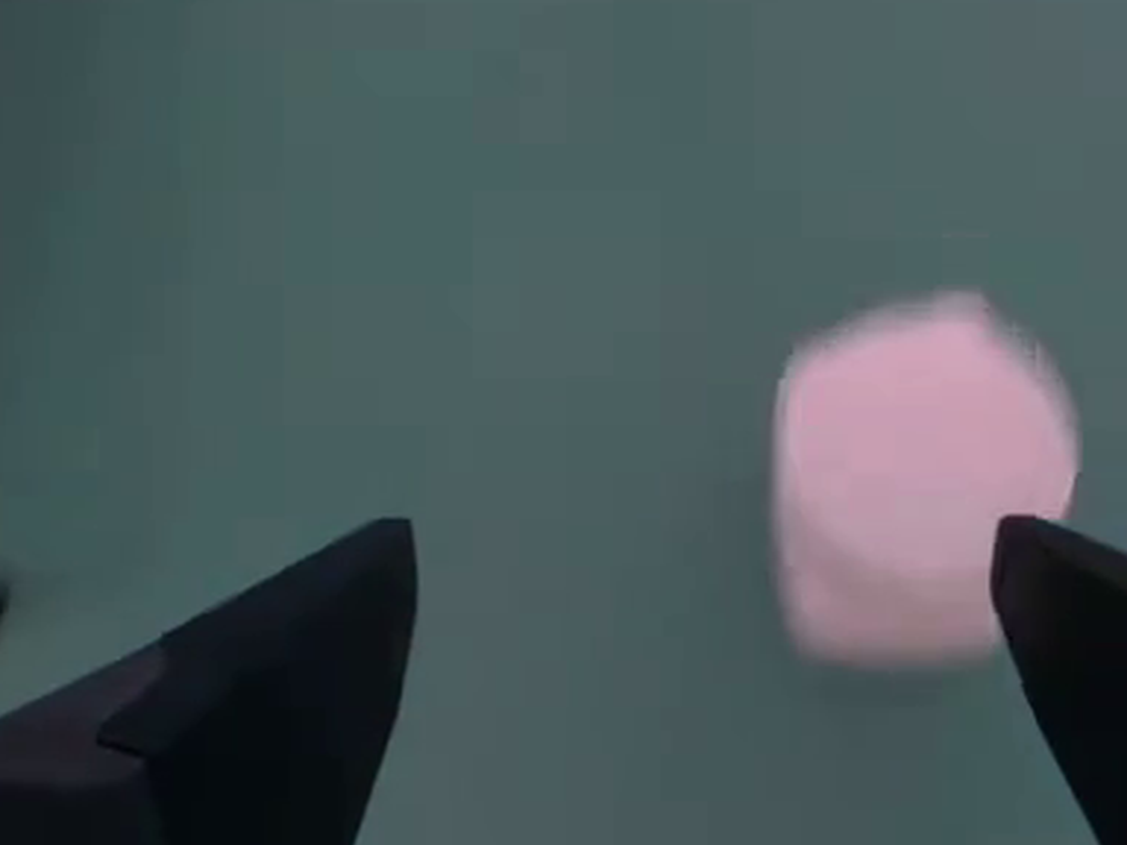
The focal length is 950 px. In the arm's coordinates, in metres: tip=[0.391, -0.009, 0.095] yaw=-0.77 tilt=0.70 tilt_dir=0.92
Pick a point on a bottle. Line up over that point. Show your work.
Bottle: pixel (923, 514)
Spot straight below the gripper: (718, 646)
Error right in the image ≈ 0.027 m
Error up in the image ≈ 0.008 m
Image right, in the arm's axes = (cos(yaw), sin(yaw)) = (cos(-0.77), sin(-0.77)) = (0.718, -0.696)
Image up, in the arm's axes = (-sin(yaw), cos(yaw)) = (0.696, 0.718)
Move = error right · image right + error up · image up = 0.027 · (0.718, -0.696) + 0.008 · (0.696, 0.718) = (0.025, -0.013) m
Target = tip + move = (0.391, -0.009) + (0.025, -0.013) = (0.416, -0.022) m
Length of the move = √(0.025² + (-0.013)²) = 0.028 m
Lined up already (within 0.02 m)? 0.028 ≥ 0.02, so no
